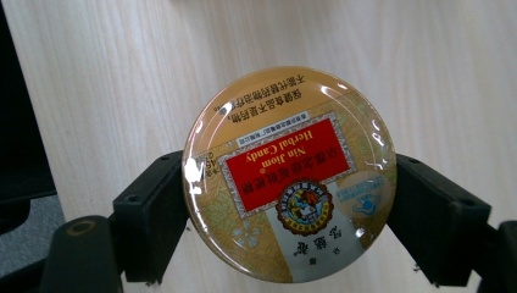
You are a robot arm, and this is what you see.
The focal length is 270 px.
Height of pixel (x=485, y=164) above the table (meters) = 0.000
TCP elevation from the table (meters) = 0.083
